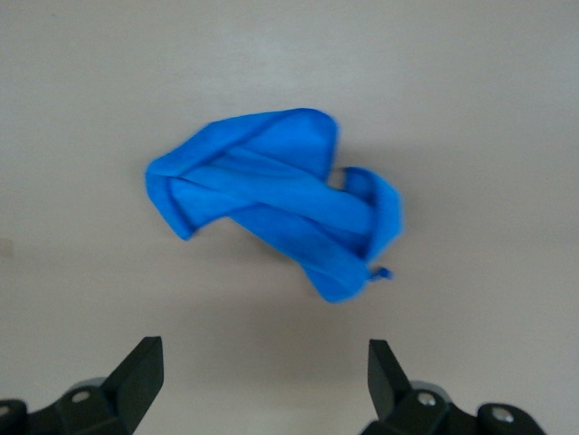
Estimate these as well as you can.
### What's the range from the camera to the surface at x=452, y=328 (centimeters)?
42.4 centimeters

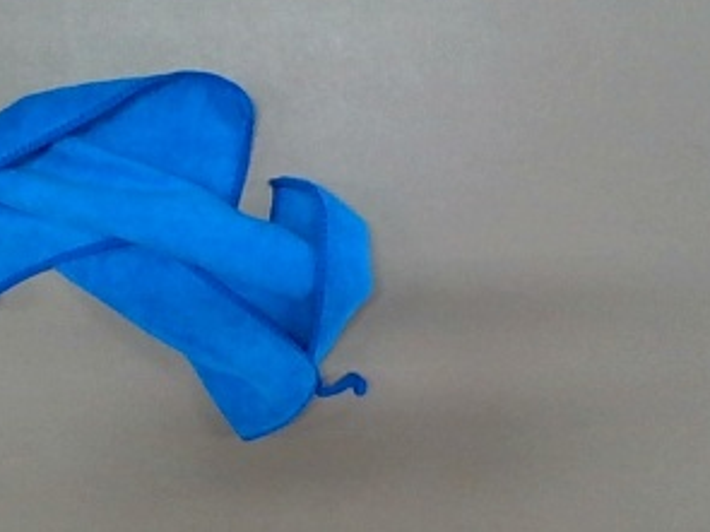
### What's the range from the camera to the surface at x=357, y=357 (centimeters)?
56.0 centimeters

